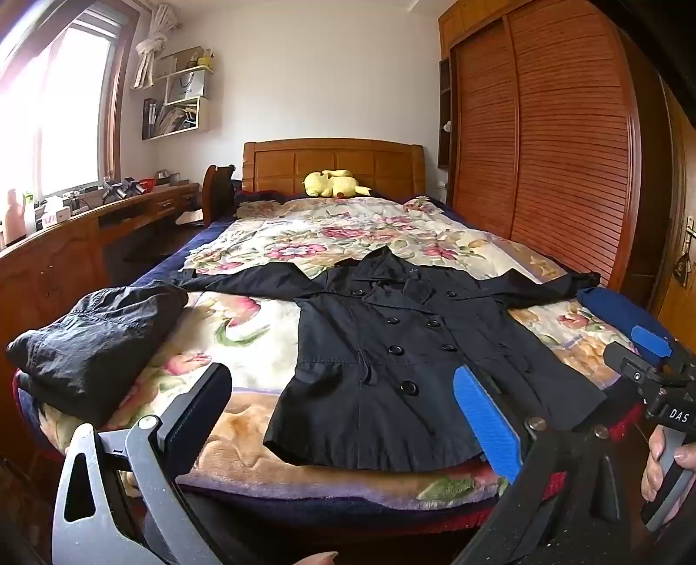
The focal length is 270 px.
### Can you tell how far the coat seen at (392, 370) is from the camera? Use inches. Leave out the unit.
14

### depth of the point at (457, 225)
Use inches. Leave out the unit.
52

### Measure the coat seen at (392, 370) to the point at (441, 293), straight line. Use inches. Leave out the unit.
12

### Ranking the point at (191, 410) and the point at (388, 366) by distance from the camera, which comes out farther?
point at (388, 366)

### Is the point at (421, 425) in excess of 4.5 in from the lens?
Yes

